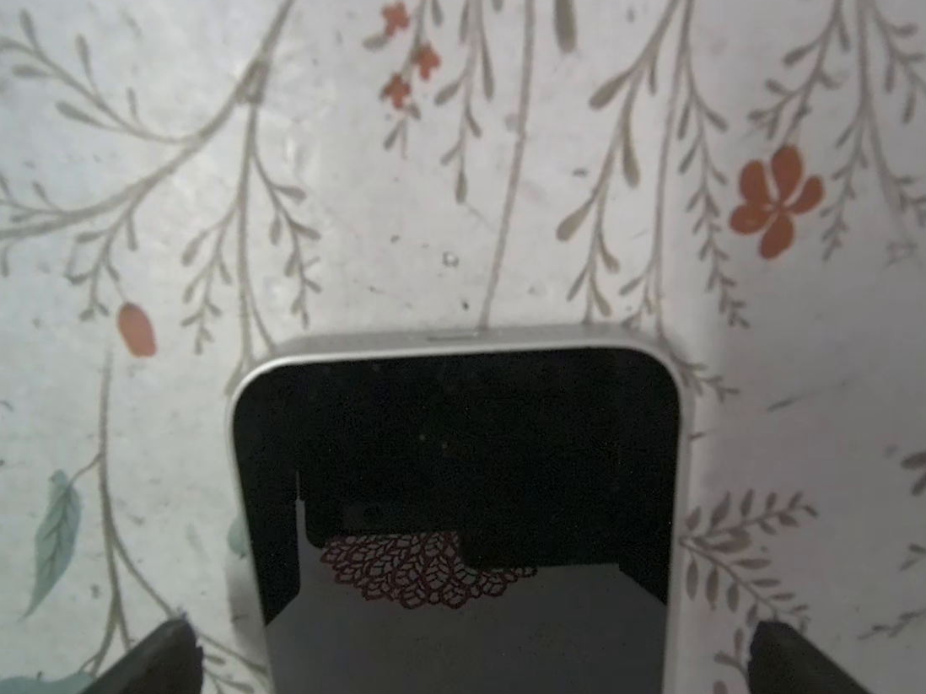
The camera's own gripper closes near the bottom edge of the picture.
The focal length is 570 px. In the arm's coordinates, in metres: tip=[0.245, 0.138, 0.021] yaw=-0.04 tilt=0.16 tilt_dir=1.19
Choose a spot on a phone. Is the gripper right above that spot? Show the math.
Phone: at (462, 540)
Where the gripper would land: (478, 605)
Offset right in the picture ≈ -0.004 m
Offset up in the picture ≈ 0.014 m
Picture right, in the arm's axes = (cos(yaw), sin(yaw)) = (cos(-0.04), sin(-0.04)) = (0.999, -0.040)
Picture up, in the arm's axes = (-sin(yaw), cos(yaw)) = (0.040, 0.999)
Move = offset right × picture right + offset up × picture up = -0.004 × (0.999, -0.040) + 0.014 × (0.040, 0.999) = (-0.003, 0.014) m
Target = tip + move = (0.245, 0.138) + (-0.003, 0.014) = (0.242, 0.152) m
Distance to move = √((-0.003)² + 0.014²) = 0.014 m
Lined up (within 0.02 m)? 0.014 < 0.02, so yes
